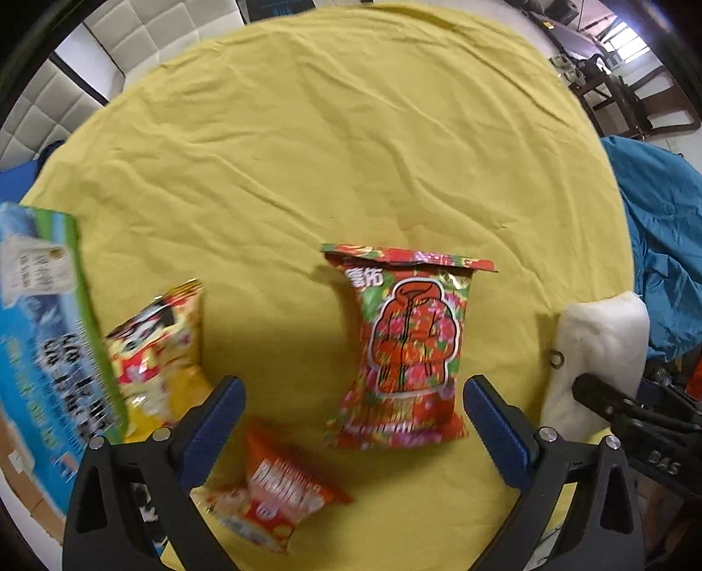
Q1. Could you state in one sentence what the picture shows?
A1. The picture shows a gripper reaching toward a brightly colored red packet on a yellow cloth, with other packaged items nearby.

Q2. Quick sanity check: the surface at (348, 489) more than 20 cm out from the camera? (yes/no)
A2. no

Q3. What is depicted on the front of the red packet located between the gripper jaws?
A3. A red jacket with a floral pattern

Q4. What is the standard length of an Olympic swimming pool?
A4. The standard length of an Olympic swimming pool is 50 metres.

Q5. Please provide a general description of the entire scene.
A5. A robotic gripper with dark jaws and blue pads is positioned above a surface covered with a wrinkled yellow cloth. Several colorful packets rest on the cloth, together with a blue package on the left and a white object on the right. Quilted pale upholstery and dark wooden furniture are visible in the background.

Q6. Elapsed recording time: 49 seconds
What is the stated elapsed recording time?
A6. The stated elapsed recording time is 49 seconds.

Q7. At what distance from the camera does the surface at (190, 355) appear, in cm? A rough figure will do. Leave out the unit.
A7. 13

Q8. How far from the camera would you say the red snack bag at (406, 347) is, in cm? A rough figure will do. Leave out the unit.
A8. 12

